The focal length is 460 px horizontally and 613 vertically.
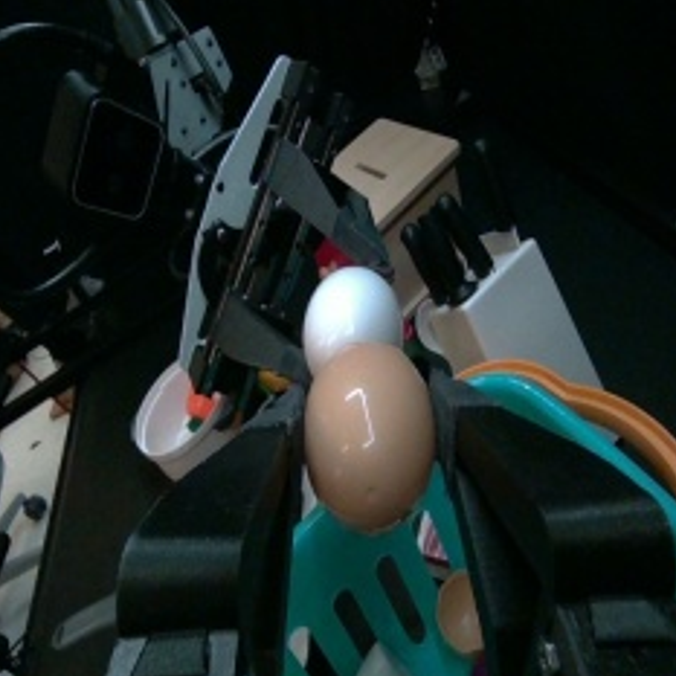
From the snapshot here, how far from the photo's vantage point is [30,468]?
6.533ft

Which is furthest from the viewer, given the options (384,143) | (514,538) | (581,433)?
(384,143)

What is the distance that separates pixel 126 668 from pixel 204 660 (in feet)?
0.04

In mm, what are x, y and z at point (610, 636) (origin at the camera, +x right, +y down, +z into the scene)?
(42, 34, 67)

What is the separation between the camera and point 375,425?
0.378 feet

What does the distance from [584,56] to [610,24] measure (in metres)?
0.05

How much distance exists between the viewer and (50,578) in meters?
0.52

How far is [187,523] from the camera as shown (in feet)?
0.26

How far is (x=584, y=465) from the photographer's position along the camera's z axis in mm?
85

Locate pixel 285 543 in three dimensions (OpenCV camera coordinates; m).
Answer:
(-0.013, 0.039, 0.115)

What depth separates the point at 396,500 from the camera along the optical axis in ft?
0.38

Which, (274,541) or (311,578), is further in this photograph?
(311,578)

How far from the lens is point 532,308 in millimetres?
330

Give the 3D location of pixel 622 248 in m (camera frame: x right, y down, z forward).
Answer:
(0.298, -0.071, 0.473)

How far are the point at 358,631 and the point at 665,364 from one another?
1.003 feet

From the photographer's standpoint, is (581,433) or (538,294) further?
(538,294)

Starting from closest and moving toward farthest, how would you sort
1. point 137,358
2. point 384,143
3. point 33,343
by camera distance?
point 384,143 → point 137,358 → point 33,343

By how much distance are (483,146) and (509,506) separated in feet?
0.94

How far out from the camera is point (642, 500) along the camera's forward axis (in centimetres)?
7.4

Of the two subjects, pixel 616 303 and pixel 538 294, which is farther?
pixel 616 303

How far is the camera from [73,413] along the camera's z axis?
2.318 feet

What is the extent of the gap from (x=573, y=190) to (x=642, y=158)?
3.17 inches

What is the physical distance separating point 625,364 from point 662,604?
383 mm
